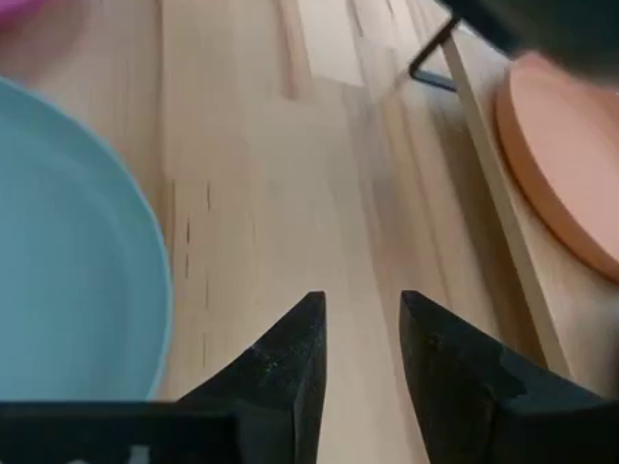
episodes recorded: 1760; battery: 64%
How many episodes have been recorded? 1760 episodes have been recorded.
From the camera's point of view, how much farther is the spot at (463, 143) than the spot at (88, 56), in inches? The spot at (463, 143) is more remote from the camera than the spot at (88, 56) by 4.7 in.
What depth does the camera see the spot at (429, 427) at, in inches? The distance from the camera to the spot at (429, 427) comes out to 3.3 in.
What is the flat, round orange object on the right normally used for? It is normally used for serving or holding food.
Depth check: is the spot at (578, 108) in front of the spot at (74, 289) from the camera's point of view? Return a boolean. False
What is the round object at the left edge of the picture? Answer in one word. Plate
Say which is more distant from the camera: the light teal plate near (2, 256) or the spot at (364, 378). For the light teal plate near (2, 256) versus the spot at (364, 378), the deeper object is the spot at (364, 378).
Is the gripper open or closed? The gripper is open, with a gap between its two fingers.
